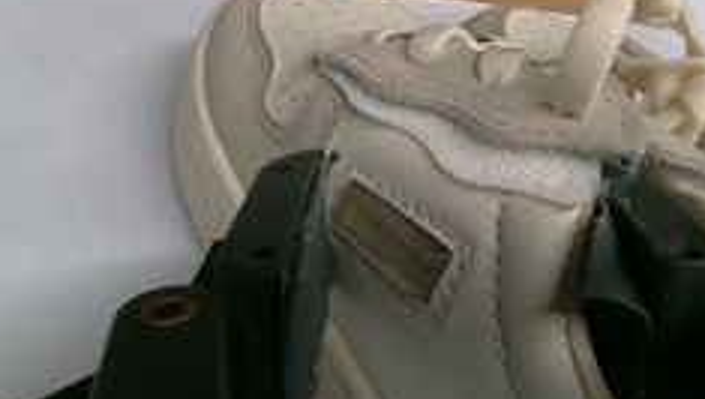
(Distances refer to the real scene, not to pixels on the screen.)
Euclidean the spot at column 355, row 121–the spot at column 274, row 1: 58mm.
the spot at column 418, row 55 depth: 107mm.
the spot at column 277, row 121 distance from lens: 117mm.
camera distance the spot at column 274, row 1 minus the spot at column 355, row 121: 45mm.
depth of the spot at column 298, row 340: 79mm.
the spot at column 142, row 139 range from camera: 152mm.
the spot at column 565, row 253 camera depth: 83mm.
